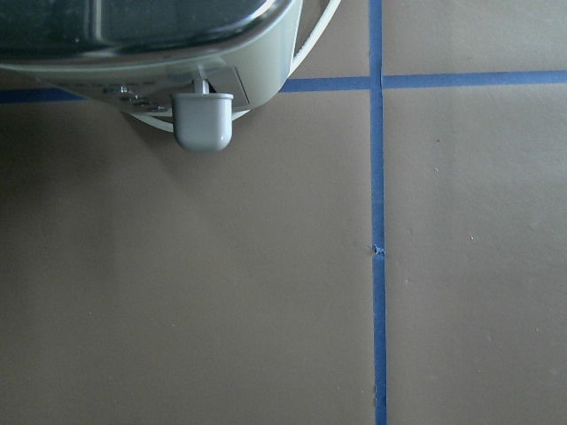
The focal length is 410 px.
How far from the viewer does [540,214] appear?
33.5cm

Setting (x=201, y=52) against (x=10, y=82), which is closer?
(x=201, y=52)

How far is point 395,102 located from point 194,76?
0.638ft

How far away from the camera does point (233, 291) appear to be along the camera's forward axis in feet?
1.10

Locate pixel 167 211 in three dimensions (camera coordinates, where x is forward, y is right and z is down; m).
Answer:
(0.329, -0.092, -0.003)

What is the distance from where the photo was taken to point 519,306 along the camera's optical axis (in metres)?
0.34

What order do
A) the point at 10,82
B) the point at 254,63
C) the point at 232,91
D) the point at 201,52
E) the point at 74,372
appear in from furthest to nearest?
the point at 74,372 → the point at 10,82 → the point at 232,91 → the point at 254,63 → the point at 201,52

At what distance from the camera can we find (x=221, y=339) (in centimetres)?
34.1

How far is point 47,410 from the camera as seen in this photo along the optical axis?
0.34 metres

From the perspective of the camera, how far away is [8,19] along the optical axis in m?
0.14

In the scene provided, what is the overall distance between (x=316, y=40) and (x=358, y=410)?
0.998 ft

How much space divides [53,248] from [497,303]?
0.36 metres

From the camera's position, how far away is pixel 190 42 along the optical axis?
145 mm

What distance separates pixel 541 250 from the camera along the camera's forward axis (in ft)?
1.11

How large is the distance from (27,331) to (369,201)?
0.982ft

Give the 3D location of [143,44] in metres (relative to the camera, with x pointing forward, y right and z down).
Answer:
(0.143, -0.049, -0.059)

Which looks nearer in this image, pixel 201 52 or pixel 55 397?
pixel 201 52

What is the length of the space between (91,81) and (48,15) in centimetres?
3.4

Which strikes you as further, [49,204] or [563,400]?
[563,400]

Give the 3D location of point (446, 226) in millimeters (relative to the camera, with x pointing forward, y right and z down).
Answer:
(335, 132, 9)

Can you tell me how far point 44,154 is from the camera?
0.32 meters

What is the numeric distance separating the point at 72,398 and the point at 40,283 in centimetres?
10.1

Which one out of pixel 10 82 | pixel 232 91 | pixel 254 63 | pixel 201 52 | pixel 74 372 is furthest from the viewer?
pixel 74 372
